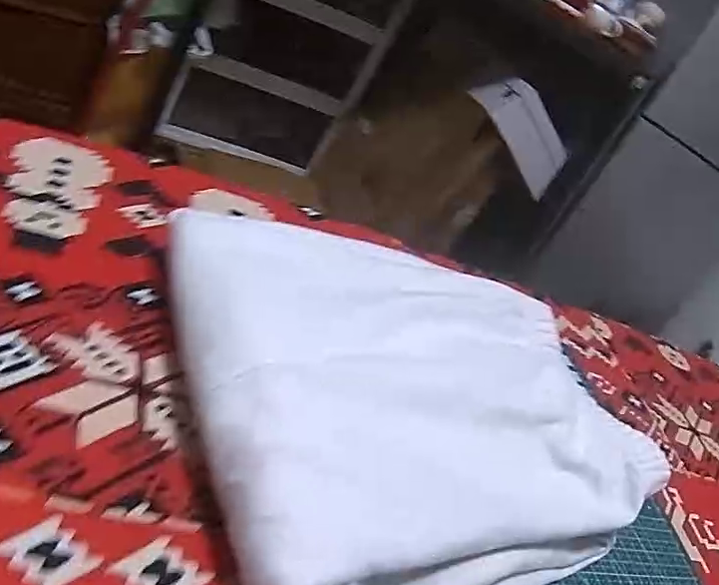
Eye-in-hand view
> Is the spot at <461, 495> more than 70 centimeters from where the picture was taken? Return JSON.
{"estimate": false}
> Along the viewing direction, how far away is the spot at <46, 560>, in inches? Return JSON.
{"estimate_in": 9.2}
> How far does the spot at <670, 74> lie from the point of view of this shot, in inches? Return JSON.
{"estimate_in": 60.2}
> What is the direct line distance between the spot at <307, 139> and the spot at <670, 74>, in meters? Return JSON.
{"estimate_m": 0.907}
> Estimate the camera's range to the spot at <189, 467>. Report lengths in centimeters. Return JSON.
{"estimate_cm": 30.7}
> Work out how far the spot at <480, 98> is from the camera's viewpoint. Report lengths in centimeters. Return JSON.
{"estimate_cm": 162.7}
